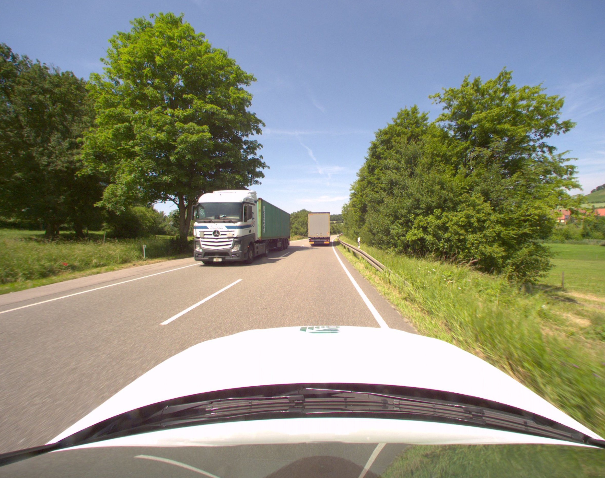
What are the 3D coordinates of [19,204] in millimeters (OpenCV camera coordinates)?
(-20703, -2512, 19371)

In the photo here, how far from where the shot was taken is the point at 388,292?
5976 mm

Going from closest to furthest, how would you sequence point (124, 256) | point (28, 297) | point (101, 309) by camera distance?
point (101, 309) < point (28, 297) < point (124, 256)

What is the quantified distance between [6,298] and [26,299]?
26.5 inches

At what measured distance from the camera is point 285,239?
2426 cm

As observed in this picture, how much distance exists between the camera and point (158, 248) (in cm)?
2094

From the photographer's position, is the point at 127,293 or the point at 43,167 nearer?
the point at 127,293

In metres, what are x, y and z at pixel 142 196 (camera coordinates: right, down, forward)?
(-10.76, -2.86, 17.37)

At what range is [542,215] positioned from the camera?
1010 centimetres

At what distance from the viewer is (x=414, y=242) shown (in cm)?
1214

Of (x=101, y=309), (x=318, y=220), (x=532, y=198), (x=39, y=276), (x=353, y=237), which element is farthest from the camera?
(x=353, y=237)

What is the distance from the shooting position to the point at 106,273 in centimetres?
1166

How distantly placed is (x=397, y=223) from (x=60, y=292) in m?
13.7

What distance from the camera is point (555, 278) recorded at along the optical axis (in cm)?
2135

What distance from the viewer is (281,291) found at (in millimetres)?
6637

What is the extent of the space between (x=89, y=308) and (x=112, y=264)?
12.3 m

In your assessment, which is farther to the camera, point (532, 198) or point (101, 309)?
point (532, 198)

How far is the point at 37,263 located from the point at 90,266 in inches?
105

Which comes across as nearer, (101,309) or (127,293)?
(101,309)

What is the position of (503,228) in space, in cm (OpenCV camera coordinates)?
(820, -40, 964)

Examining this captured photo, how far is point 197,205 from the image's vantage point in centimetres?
2299

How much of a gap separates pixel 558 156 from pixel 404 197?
24.1ft

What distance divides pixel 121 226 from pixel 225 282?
1525 inches
